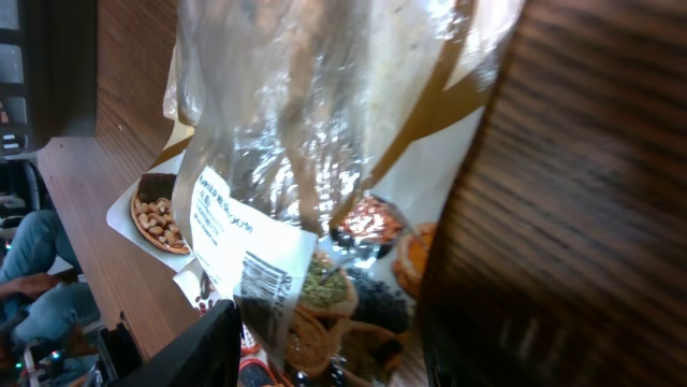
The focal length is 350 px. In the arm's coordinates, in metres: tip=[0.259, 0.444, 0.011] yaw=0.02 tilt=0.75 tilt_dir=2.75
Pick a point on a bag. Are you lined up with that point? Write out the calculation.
Bag: pixel (311, 161)
Spot straight below the gripper: (339, 320)
Offset right in the image ≈ 0.000 m
Offset up in the image ≈ 0.044 m
Image right, in the arm's axes = (cos(yaw), sin(yaw)) = (cos(0.02), sin(0.02)) = (1.000, 0.020)
Image up, in the arm's axes = (-sin(yaw), cos(yaw)) = (-0.020, 1.000)
Move = offset right · image right + offset up · image up = 0.000 · (1.000, 0.020) + 0.044 · (-0.020, 1.000) = (-0.001, 0.044) m
Target = tip + move = (0.259, 0.444) + (-0.001, 0.044) = (0.258, 0.488) m
Distance to move = √((-0.001)² + 0.044²) = 0.044 m
Lined up (within 0.02 m)? 0.044 ≥ 0.02, so no
